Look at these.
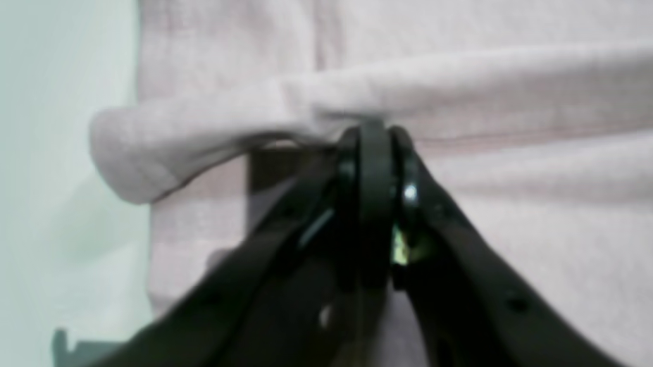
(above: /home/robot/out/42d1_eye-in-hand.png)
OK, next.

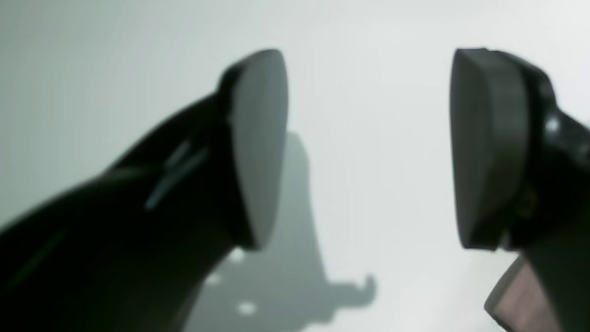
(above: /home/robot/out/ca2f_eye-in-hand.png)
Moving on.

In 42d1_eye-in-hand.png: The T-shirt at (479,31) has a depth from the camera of 13.8 centimeters.
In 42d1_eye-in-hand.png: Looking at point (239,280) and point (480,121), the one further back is point (480,121).
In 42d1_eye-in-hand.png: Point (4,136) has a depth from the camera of 16.8 centimeters.
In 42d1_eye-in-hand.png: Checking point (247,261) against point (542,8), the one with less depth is point (247,261).
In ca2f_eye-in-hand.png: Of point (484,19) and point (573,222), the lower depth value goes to point (573,222).
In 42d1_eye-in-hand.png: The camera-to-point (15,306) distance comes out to 16.4 centimeters.
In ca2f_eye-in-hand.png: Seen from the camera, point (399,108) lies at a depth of 27.6 centimeters.
